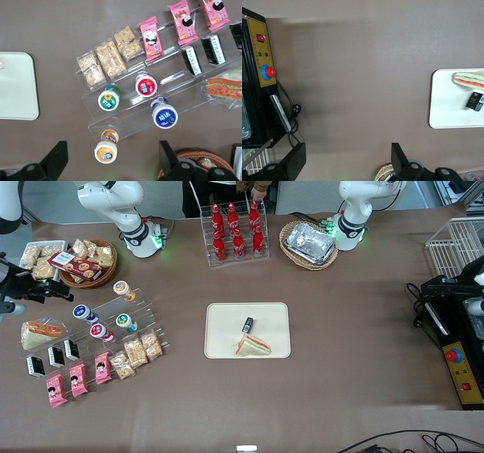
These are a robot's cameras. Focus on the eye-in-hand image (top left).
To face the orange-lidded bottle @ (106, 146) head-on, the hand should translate 3.6 cm left and 11.7 cm down.
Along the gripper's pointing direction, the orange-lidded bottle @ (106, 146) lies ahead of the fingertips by 20.9 cm.
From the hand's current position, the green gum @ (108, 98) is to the left.
